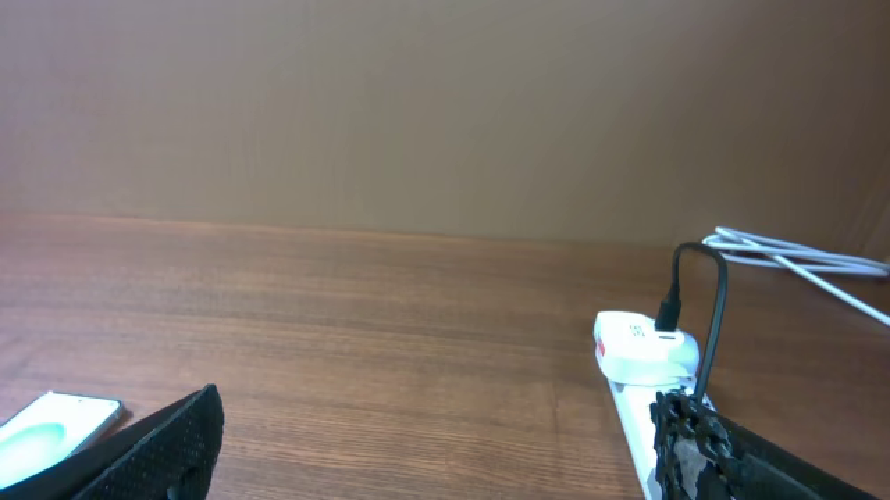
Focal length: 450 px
### how far do I still have to push forward to be even with the phone @ <63, 421>
16.2 cm

### What's the planar correction from the current tool axis to the phone @ <63, 421>?
Left: 26.7 cm, then down: 17.0 cm

